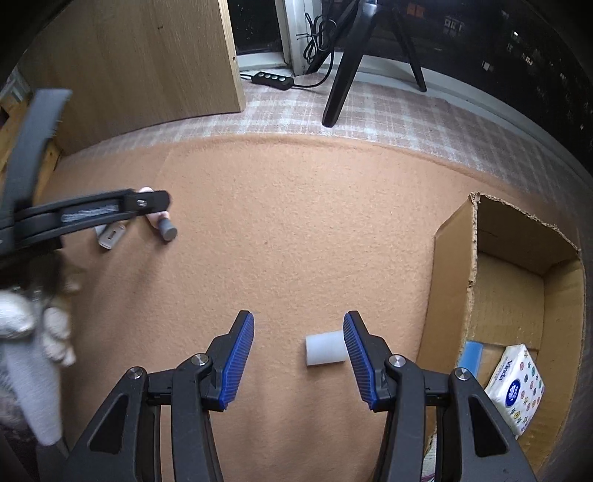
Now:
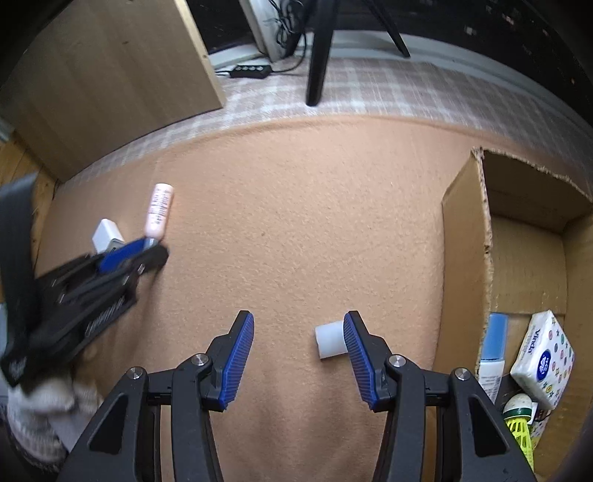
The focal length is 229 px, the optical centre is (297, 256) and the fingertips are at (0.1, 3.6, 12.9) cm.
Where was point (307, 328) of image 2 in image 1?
[297, 336]
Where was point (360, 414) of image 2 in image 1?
[338, 422]
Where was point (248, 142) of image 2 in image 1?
[261, 152]
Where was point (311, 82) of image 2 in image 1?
[331, 102]
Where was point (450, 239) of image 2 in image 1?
[438, 270]
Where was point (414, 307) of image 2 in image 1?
[398, 328]
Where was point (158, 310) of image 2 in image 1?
[152, 300]
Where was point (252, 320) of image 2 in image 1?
[253, 321]
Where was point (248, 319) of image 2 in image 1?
[249, 320]
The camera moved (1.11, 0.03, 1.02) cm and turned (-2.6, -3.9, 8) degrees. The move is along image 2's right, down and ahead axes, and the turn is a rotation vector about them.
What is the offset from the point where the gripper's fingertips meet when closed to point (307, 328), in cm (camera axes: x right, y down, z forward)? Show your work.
In image 1: (297, 336)
Lens distortion: small
Without the rotation = (297, 336) rotated by (2.6, 3.9, -8) degrees = (323, 323)
Disparity in x = 323 - 307 = 16 px
Pixels from centre = 323 - 297 = 26 px
Depth = (focal length * move right - pixels from centre * move ahead) / disparity = (229 * 1.11 - 26 * 1.02) / 16 = (254.19 - 26.52) / 16 = 227.67 / 16 = 14.2 cm
Right of the camera ~ 0.7 cm
Down from the camera ~ 4.6 cm
From the fingertips = (right, down, depth) - fingertips = (0.7, 4.6, 14.2) - (0.1, 3.6, 12.9) = (0.6, 1.0, 1.3) cm
If I closed now, would that point be between the fingertips? maybe
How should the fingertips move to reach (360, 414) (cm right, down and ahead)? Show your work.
In image 1: (338, 422)
Lens distortion: too large to triangulate
Estimated depth ~ 12.4 cm
Right of the camera ~ 4.3 cm
Down from the camera ~ 10.7 cm
From the fingertips = (right, down, depth) - fingertips = (4.3, 10.7, 12.4) - (0.1, 3.6, 12.9) = (4.2, 7.1, -0.5) cm
If I closed now, would that point be between the fingertips? no
